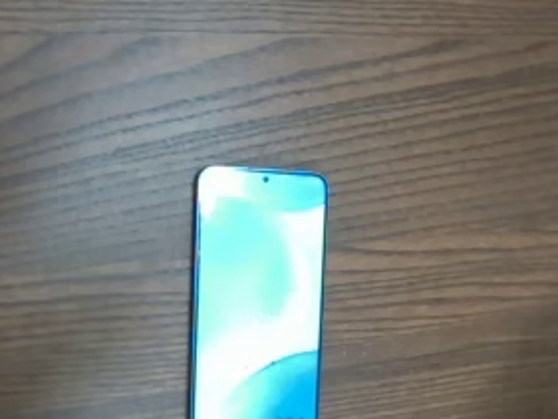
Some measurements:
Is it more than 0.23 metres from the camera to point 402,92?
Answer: yes
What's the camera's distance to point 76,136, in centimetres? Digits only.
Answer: 33.2
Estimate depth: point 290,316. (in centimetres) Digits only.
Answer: 36.1
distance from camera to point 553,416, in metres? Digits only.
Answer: 0.436
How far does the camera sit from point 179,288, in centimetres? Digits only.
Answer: 34.9
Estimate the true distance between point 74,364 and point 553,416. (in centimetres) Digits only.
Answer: 31.8
